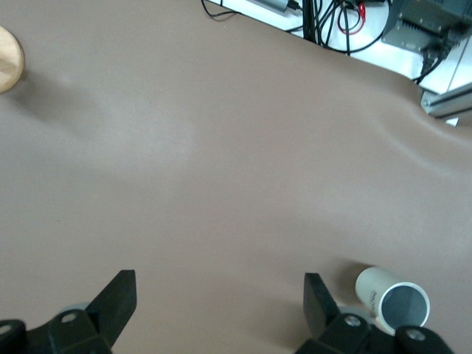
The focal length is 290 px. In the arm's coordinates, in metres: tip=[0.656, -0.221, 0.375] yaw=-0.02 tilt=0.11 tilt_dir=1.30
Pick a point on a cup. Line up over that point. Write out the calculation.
Cup: at (399, 304)
Going straight down, the gripper lands at: (228, 217)
Gap right in the picture ≈ 0.286 m
Gap up in the picture ≈ -0.145 m
Picture right, in the arm's axes = (cos(yaw), sin(yaw)) = (cos(-0.02), sin(-0.02)) = (1.000, -0.020)
Picture up, in the arm's axes = (-sin(yaw), cos(yaw)) = (0.020, 1.000)
Move = gap right × picture right + gap up × picture up = 0.286 × (1.000, -0.020) + (-0.145) × (0.020, 1.000) = (0.283, -0.151) m
Target = tip + move = (0.656, -0.221) + (0.283, -0.151) = (0.939, -0.372) m
Distance to move = √(0.283² + (-0.151)²) = 0.321 m
Lined up to begin with (within 0.02 m)? 0.321 ≥ 0.02, so no
